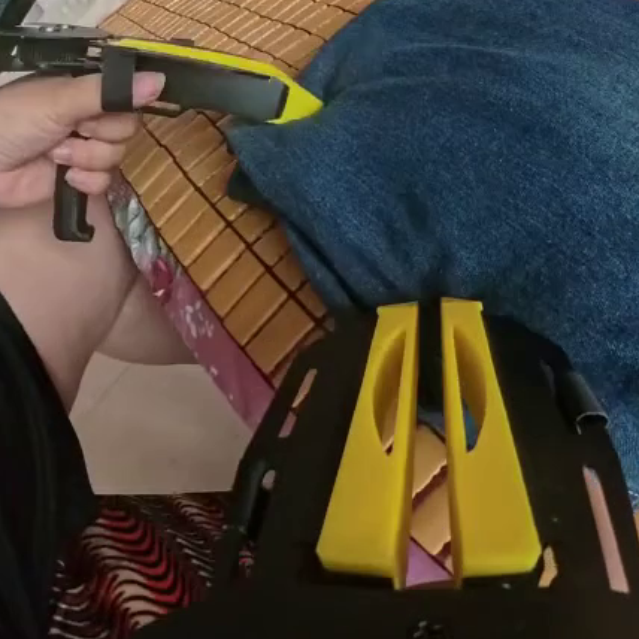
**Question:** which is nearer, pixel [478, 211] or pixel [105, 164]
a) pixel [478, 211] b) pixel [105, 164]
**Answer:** a) pixel [478, 211]

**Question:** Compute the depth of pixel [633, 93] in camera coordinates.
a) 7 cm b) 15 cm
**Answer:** b) 15 cm

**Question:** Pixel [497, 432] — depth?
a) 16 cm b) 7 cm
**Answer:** b) 7 cm

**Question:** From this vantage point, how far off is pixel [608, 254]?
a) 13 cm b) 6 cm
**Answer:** a) 13 cm

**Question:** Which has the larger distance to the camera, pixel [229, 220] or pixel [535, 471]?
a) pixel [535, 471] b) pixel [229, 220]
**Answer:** b) pixel [229, 220]

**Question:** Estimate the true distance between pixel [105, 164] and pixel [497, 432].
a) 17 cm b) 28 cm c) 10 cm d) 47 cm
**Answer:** b) 28 cm

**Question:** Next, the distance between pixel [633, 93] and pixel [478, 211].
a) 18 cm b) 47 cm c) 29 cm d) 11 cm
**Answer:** d) 11 cm

